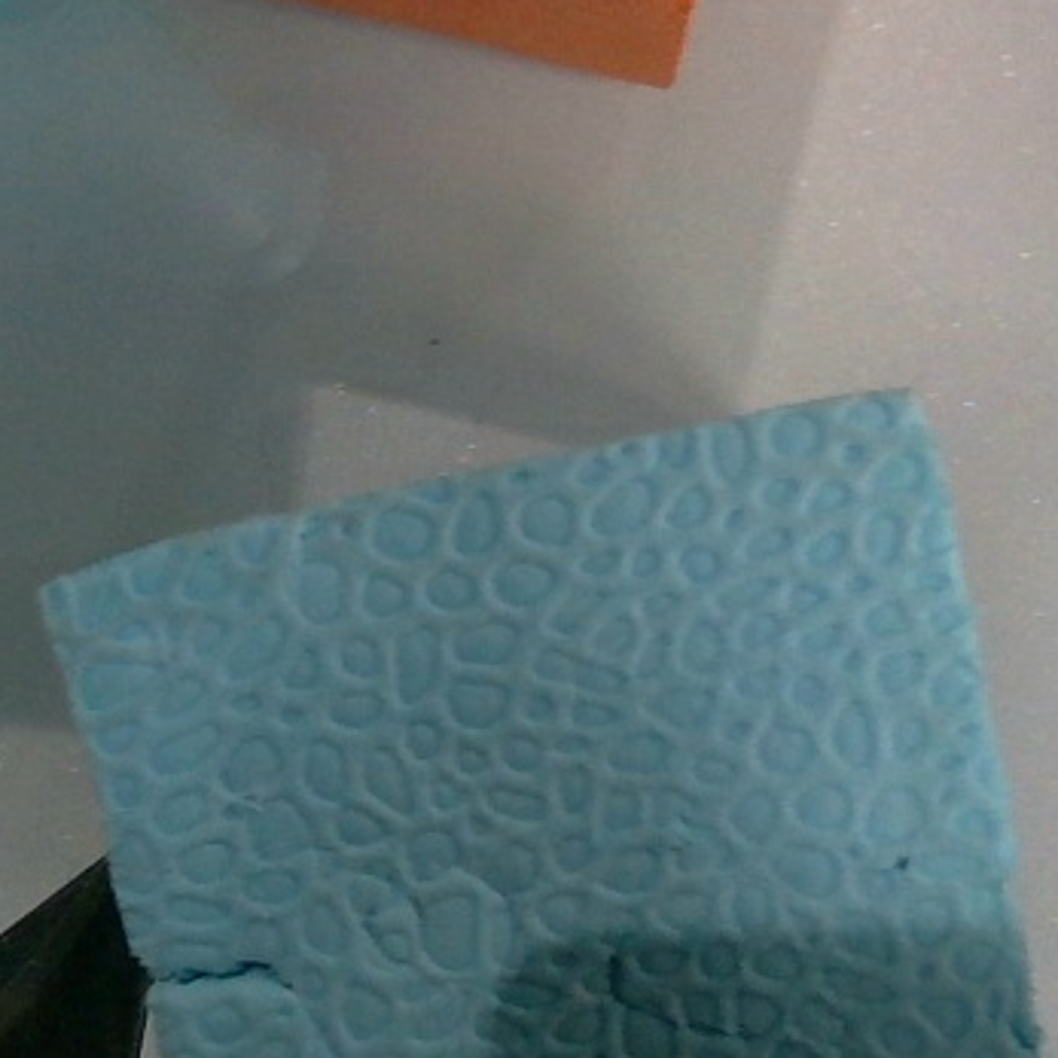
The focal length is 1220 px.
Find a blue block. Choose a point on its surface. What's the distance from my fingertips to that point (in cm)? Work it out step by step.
Where the fingertips would meet: at (629, 898), depth ~ 10.2 cm
Blue block: at (541, 873), depth ~ 7.7 cm
Forward = object depth - fingertip depth = 7.7 - 10.2 = -2.5 cm
Right of the fingertips ~ -0.8 cm
Down from the fingertips ~ -0.7 cm
Distance = sqrt(forward**2 + right**2 + down**2) = sqrt((-2.5)**2 + (-0.8)**2 + (-0.7)**2) = 2.7 cm
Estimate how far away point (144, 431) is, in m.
0.138
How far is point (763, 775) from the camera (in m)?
0.076
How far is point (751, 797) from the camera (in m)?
0.076
